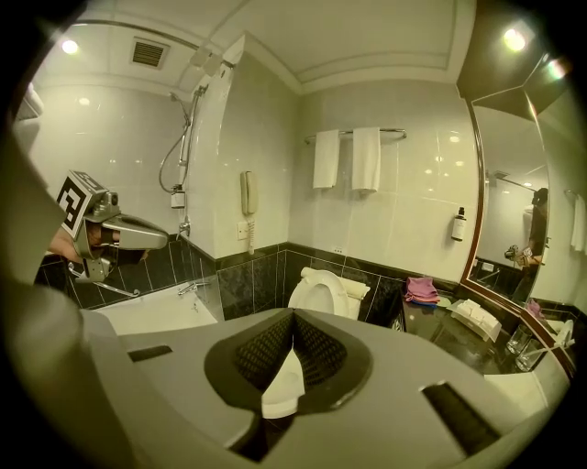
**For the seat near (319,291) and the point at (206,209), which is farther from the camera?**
Probably the seat near (319,291).

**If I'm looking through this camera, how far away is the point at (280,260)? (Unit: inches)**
It's roughly 41.7 inches from the lens.

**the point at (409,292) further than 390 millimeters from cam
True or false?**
true

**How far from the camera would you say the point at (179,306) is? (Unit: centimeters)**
About 85.3 centimeters from the camera.

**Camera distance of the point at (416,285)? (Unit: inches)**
The depth is 22.1 inches.

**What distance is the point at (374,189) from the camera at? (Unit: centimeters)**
59.4 centimeters.

